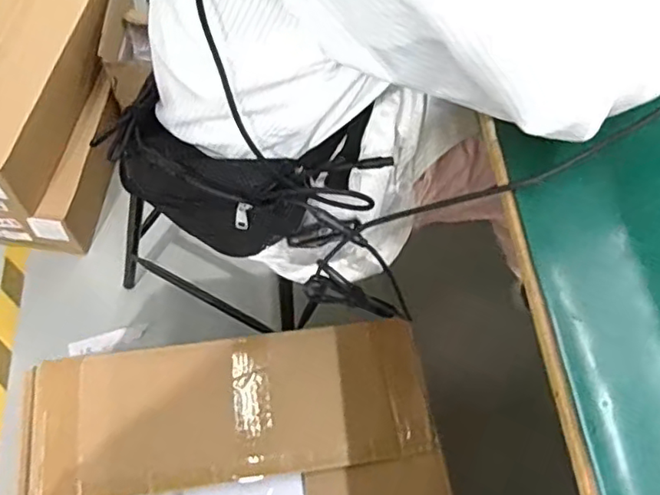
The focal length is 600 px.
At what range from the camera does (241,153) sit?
22.05 inches

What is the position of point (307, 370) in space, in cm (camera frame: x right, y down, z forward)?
(-3.1, 16.2, 79.7)

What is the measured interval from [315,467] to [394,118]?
1.451 ft

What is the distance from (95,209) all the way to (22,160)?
0.214m

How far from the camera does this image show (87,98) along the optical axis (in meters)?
1.107

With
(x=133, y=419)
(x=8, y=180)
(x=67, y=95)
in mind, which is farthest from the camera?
(x=67, y=95)

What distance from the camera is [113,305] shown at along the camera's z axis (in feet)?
3.630

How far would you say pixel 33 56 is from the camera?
98.0cm

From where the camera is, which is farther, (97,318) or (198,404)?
(97,318)

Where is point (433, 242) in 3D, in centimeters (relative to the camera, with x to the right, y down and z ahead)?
(14.4, -0.7, 84.5)

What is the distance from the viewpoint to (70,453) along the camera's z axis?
70.5cm

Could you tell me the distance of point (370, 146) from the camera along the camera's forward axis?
606 millimetres

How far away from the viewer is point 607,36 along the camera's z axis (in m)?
0.380

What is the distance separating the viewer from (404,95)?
605 mm

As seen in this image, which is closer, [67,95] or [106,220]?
[67,95]

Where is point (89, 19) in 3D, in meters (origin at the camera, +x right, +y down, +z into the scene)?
(-0.444, -0.420, 1.061)

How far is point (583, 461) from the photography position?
14.94 inches

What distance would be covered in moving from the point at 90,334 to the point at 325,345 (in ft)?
1.693

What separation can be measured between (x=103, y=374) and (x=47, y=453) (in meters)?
0.107

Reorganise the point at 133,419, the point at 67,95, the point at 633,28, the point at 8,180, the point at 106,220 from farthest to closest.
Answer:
the point at 106,220, the point at 67,95, the point at 8,180, the point at 133,419, the point at 633,28

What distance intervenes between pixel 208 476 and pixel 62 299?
52.8cm

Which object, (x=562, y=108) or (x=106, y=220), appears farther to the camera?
(x=106, y=220)

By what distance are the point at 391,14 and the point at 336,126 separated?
183 millimetres
